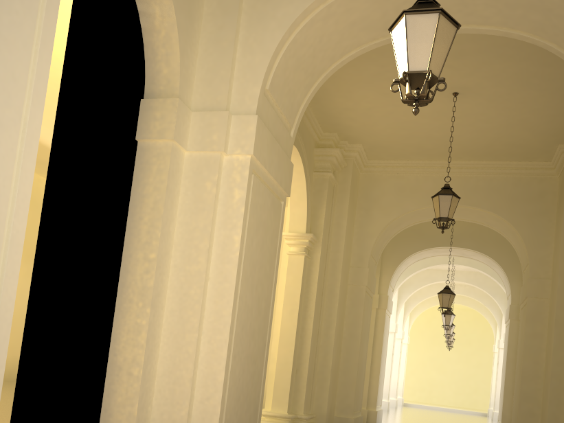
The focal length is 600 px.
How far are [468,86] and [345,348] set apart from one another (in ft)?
21.0

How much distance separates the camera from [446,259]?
23.5 meters

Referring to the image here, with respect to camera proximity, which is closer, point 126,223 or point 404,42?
point 404,42

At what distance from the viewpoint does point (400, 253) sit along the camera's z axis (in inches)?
740

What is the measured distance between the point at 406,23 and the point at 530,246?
411 inches

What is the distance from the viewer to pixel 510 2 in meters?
6.91

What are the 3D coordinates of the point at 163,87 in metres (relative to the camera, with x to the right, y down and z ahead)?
(-1.21, -1.25, 6.47)

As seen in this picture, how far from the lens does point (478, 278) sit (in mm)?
26657

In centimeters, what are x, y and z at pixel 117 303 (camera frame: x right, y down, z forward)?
(-165, 91, 597)

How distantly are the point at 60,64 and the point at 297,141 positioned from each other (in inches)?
188

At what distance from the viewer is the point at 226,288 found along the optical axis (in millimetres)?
6119

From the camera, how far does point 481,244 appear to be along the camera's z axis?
18.2 metres

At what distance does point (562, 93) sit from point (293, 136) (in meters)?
5.58

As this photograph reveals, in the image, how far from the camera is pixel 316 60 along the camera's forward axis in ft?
24.7

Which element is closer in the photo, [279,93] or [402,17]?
[402,17]

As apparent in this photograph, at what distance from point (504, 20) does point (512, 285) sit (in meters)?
12.0

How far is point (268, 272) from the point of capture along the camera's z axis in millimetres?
7146

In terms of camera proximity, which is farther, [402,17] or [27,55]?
[402,17]

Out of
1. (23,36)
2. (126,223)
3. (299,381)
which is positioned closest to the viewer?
(23,36)

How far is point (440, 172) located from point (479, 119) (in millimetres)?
2549

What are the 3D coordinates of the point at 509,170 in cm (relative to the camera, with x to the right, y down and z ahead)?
(515, -89, 1402)

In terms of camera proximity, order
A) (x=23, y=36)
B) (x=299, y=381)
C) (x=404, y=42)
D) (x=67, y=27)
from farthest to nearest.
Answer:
(x=299, y=381), (x=67, y=27), (x=404, y=42), (x=23, y=36)

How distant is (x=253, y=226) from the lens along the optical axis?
659 centimetres
